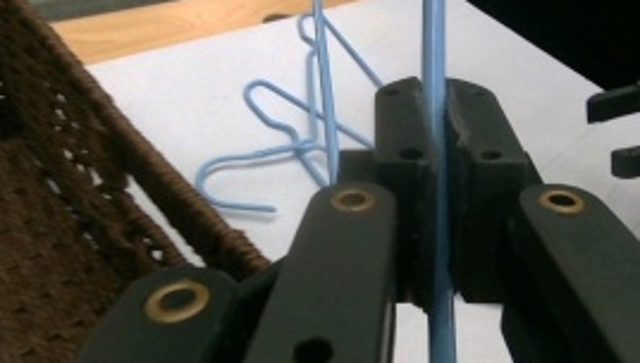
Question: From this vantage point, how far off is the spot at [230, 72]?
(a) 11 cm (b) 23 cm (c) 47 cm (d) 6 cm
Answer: (c)

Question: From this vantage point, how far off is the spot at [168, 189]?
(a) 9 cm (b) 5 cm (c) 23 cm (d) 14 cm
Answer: (c)

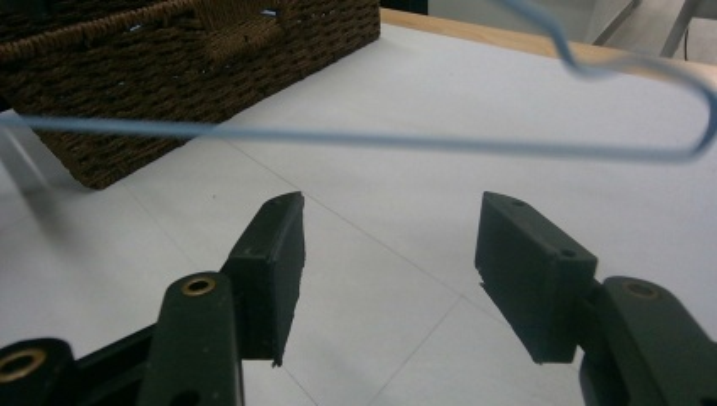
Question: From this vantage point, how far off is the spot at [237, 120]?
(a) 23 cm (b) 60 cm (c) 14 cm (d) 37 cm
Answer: (d)

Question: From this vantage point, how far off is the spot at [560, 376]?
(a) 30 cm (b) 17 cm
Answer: (b)

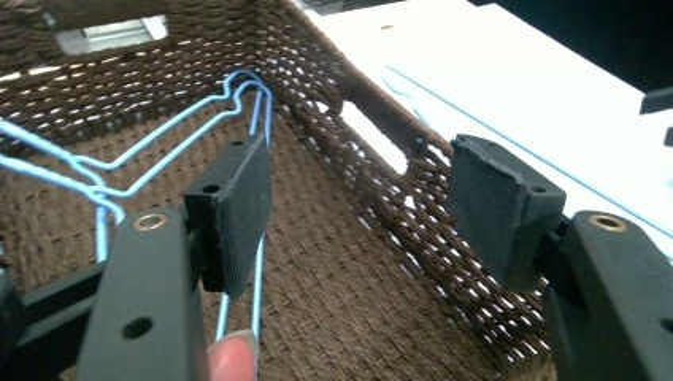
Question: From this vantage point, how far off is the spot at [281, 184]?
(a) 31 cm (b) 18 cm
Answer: (a)

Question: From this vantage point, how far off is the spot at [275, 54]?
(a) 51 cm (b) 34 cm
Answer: (b)

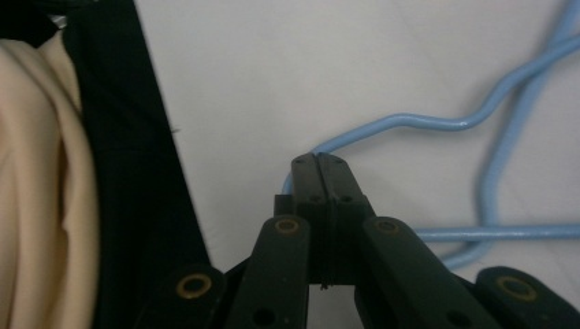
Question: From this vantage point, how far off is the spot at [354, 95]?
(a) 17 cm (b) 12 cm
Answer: (b)

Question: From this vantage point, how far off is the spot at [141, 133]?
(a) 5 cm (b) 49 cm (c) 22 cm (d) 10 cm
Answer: (c)

